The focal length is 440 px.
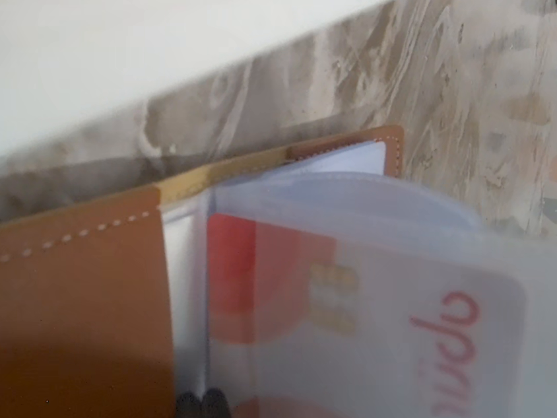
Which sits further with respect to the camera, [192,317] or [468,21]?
[468,21]

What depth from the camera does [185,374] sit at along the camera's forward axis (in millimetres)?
93

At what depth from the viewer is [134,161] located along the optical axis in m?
0.079

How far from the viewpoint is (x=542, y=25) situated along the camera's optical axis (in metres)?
0.413

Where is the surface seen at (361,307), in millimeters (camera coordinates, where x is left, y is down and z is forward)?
(-13, 16, 83)

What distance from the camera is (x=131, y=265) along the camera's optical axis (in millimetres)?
73

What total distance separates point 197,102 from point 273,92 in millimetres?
27

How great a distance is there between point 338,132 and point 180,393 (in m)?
0.085

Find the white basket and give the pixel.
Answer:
(53, 39)

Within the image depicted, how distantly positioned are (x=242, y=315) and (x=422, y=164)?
14.3 cm

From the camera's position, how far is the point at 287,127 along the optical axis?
118 mm

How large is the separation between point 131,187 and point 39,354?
30 mm

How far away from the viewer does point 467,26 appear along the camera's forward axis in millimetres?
238

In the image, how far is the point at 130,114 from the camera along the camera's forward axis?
0.076 metres

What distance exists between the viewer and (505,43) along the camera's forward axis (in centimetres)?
31.2

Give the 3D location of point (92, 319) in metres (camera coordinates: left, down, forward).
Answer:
(0.030, 0.016, 0.068)
